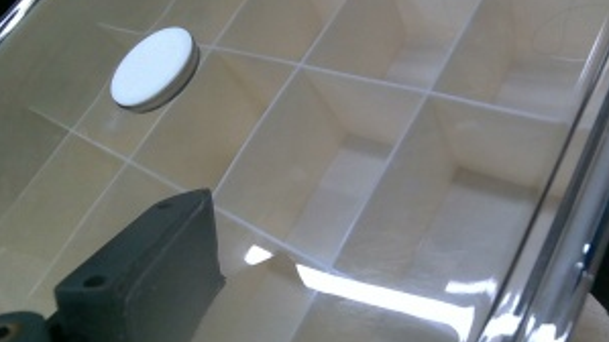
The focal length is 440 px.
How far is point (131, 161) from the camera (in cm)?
18.4
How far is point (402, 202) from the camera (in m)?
0.149
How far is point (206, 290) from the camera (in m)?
0.090
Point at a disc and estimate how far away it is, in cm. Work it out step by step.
Pixel: (151, 68)
Edge pixels: (120, 105), (191, 34)
Apparent size = √((191 - 120)² + (105 - 34)²) = 100 px
Physical size ≈ 3.3 cm
Depth = focal length × physical size / apparent size = 440 × 3.3 / 100 = 14.5 cm
